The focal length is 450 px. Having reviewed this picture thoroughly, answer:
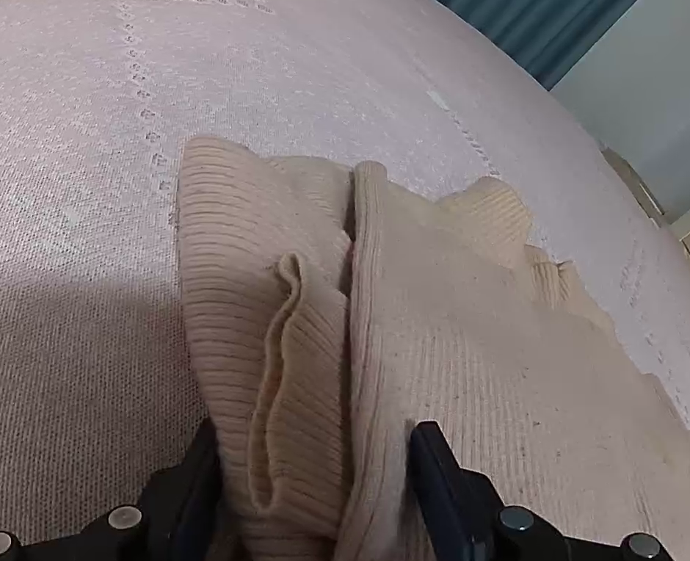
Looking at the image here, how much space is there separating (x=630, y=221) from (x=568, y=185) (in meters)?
0.40

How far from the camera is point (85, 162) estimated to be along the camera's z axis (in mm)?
159

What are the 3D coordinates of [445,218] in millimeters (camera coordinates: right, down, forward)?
(57, -36, 255)

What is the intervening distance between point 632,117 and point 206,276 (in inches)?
105.06

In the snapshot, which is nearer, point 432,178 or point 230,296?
point 230,296

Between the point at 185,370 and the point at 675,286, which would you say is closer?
the point at 185,370

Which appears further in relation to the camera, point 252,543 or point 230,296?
point 230,296

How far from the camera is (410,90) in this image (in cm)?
42.3

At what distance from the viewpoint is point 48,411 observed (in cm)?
10.2

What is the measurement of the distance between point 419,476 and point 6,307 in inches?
4.97

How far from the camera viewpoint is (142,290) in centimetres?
14.2

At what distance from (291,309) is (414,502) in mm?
57

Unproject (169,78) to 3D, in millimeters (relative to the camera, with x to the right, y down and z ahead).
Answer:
(-95, -114, 222)

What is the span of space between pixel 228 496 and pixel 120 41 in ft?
0.84

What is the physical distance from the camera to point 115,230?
0.15 metres

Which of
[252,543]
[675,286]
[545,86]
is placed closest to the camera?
[252,543]

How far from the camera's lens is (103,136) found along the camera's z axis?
0.17 metres

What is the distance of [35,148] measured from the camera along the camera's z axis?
147mm

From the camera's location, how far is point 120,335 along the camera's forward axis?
0.13 m

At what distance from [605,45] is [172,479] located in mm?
2537

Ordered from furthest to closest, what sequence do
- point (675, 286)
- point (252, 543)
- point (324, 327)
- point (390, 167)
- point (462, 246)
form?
point (675, 286) → point (390, 167) → point (462, 246) → point (324, 327) → point (252, 543)

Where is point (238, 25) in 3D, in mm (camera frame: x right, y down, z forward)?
(-81, -205, 315)

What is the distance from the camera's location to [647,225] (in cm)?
111.1
